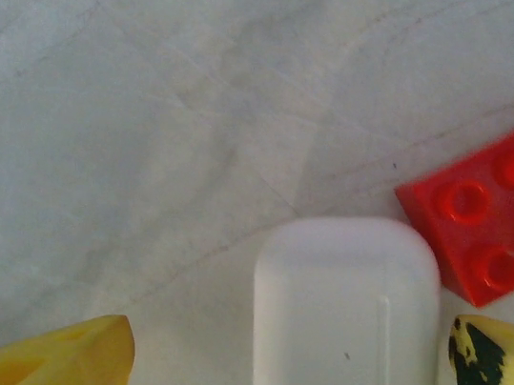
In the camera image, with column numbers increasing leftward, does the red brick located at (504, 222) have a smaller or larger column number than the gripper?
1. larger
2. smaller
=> 2
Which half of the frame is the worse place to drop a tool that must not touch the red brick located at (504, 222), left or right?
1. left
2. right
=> 2
